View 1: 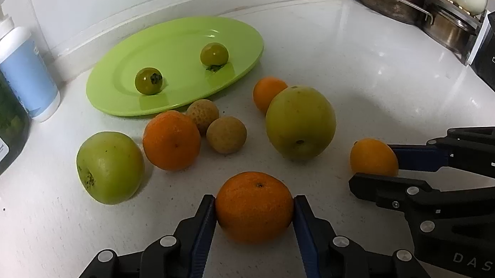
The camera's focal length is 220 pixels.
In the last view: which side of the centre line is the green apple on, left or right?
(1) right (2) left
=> 2
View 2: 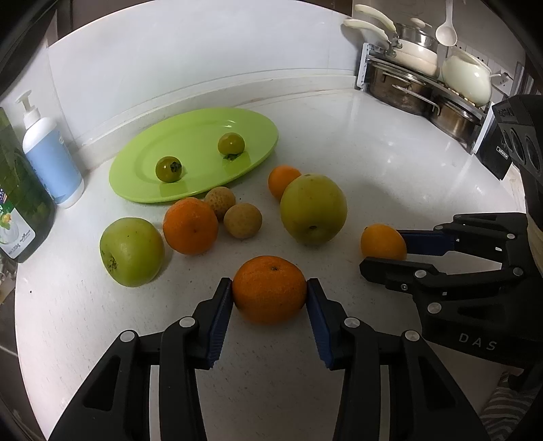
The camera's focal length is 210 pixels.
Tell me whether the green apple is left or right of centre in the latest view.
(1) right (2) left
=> 2
